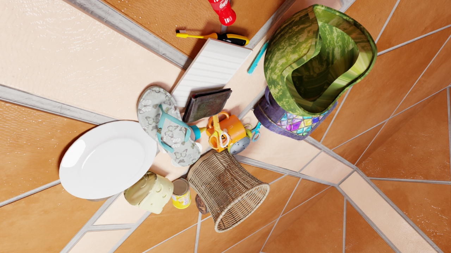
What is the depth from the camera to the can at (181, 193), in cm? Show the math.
Edges: (181, 178), (181, 209)
Physical size across the line of sight ≈ 10.6 cm
Size in pixels = 209 - 178 = 31 px
Focal length ≈ 320 px
Depth = focal length * physical size / size in pixels = 320 * 10.6 / 31 = 109.4 cm
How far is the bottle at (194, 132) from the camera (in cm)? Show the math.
Edges: (159, 146), (201, 145)
Physical size across the line of sight ≈ 11.7 cm
Size in pixels = sqrt((201 - 159)^2 + (146 - 145)^2) = 42 px
Depth = focal length * physical size / size in pixels = 320 * 11.7 / 42 = 89.1 cm
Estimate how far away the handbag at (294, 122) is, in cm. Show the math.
Edges: (253, 112), (337, 102)
Physical size across the line of sight ≈ 26.2 cm
Size in pixels = sqrt((337 - 253)^2 + (112 - 102)^2) = 85 px
Depth = focal length * physical size / size in pixels = 320 * 26.2 / 85 = 98.6 cm
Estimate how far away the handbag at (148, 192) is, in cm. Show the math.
Edges: (126, 189), (164, 205)
Physical size across the line of sight ≈ 12.6 cm
Size in pixels = sqrt((164 - 126)^2 + (205 - 189)^2) = 41 px
Depth = focal length * physical size / size in pixels = 320 * 12.6 / 41 = 98.3 cm
